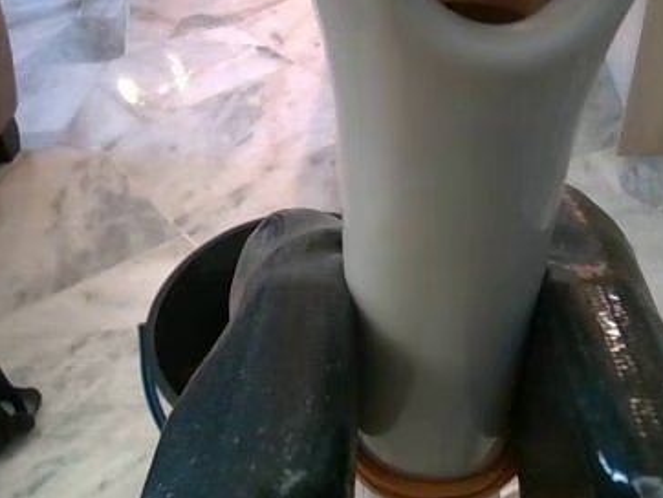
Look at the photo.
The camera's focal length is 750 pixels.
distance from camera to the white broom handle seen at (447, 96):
58 mm
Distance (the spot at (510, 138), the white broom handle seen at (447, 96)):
7 mm
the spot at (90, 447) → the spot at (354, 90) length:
1032 mm
